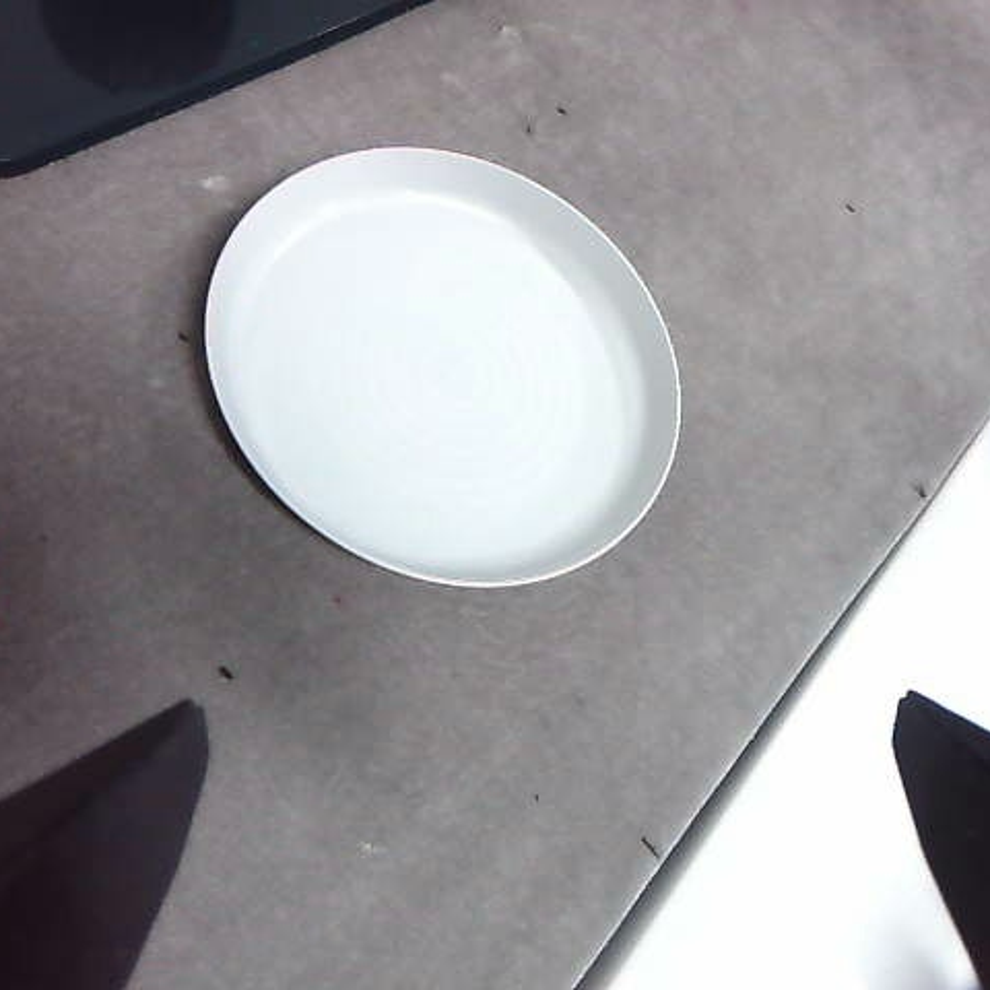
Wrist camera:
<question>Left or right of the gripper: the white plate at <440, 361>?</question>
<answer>Left.</answer>
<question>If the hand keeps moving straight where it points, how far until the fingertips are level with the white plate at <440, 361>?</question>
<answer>26.2 cm.</answer>
